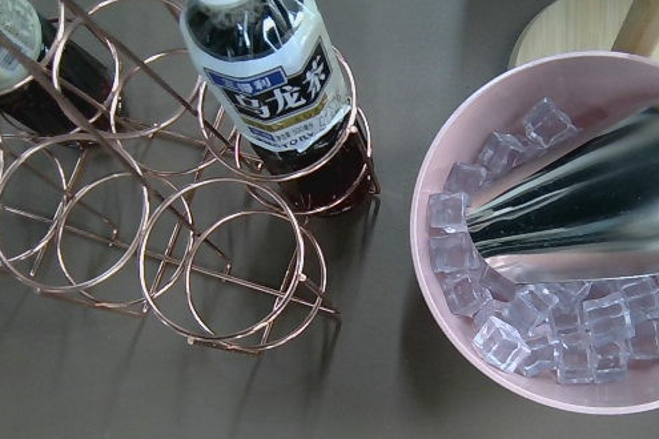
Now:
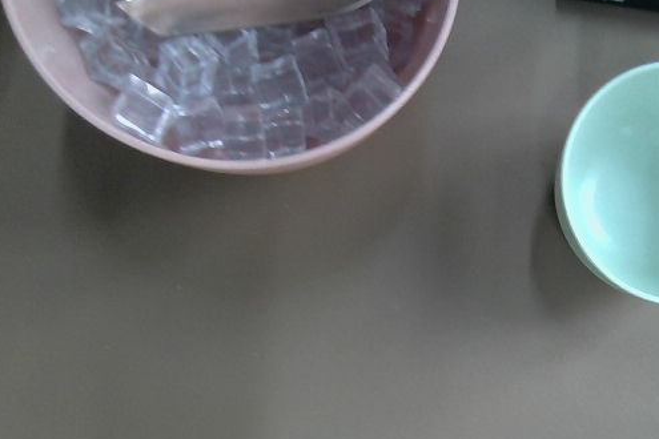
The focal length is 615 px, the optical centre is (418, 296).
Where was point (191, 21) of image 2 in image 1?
[542, 272]
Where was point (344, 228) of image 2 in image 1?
[635, 423]
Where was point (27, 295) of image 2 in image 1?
out of view
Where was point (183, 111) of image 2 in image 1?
[529, 346]
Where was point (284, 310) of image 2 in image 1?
out of view
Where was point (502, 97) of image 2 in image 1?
out of view
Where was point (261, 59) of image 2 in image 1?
[592, 296]
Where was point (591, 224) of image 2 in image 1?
out of view
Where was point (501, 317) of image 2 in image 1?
out of view
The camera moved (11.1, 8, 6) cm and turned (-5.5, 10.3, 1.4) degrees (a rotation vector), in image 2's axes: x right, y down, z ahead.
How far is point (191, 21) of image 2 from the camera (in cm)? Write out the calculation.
In image 1: (542, 272)
Lens distortion: small
Without the rotation = (542, 272) rotated by (5.5, -10.3, -1.4) degrees = (429, 212)
Disparity in x = 429 - 191 = 238 px
Pixels from centre = 429 - 418 = 11 px
Depth = (focal length * move right - pixels from centre * move ahead) / disparity = (615 * 11.1 - 11 * 6) / 238 = (6826.5 - 66) / 238 = 6760.5 / 238 = 28.4 cm
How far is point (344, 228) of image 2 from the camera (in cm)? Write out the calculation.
In image 1: (635, 423)
Lens distortion: small
Without the rotation = (635, 423) rotated by (5.5, -10.3, -1.4) degrees = (517, 354)
Disparity in x = 517 - 344 = 173 px
Pixels from centre = 517 - 418 = 99 px
Depth = (focal length * move right - pixels from centre * move ahead) / disparity = (615 * 11.1 - 99 * 6) / 173 = (6826.5 - 594) / 173 = 6232.5 / 173 = 36.0 cm
